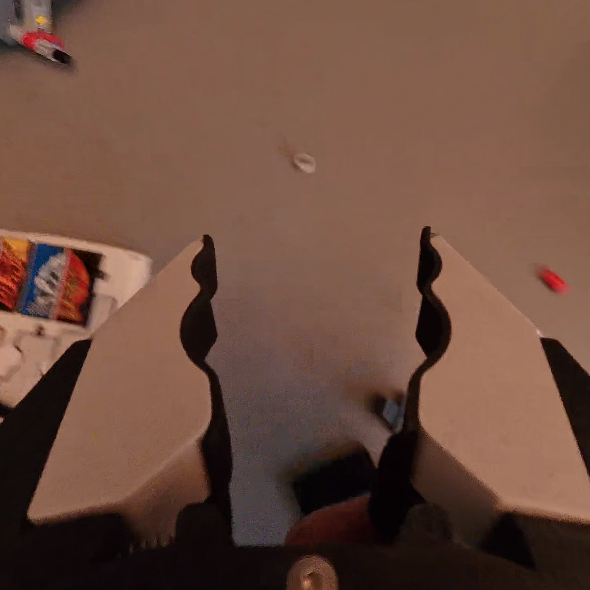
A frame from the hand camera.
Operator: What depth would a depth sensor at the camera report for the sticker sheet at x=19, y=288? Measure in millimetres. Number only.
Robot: 198
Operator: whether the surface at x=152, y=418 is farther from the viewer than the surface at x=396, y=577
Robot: yes
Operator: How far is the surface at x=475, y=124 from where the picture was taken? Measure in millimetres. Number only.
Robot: 197
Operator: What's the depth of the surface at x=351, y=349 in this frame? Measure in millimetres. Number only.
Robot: 183
